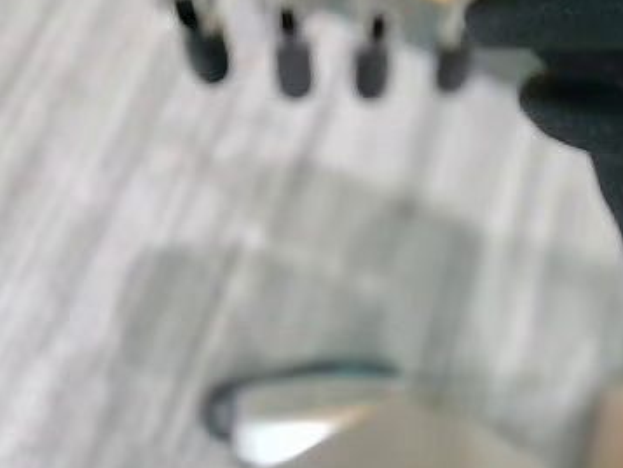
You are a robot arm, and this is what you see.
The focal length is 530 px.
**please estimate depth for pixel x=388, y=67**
16.9 centimeters

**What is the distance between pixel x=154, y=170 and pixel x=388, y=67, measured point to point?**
39.6 centimeters

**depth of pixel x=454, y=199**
55.3 centimeters

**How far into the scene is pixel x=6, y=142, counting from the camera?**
51.1 centimeters

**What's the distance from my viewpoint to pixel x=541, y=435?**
52.9 centimeters

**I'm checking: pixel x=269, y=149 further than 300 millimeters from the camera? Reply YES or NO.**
YES

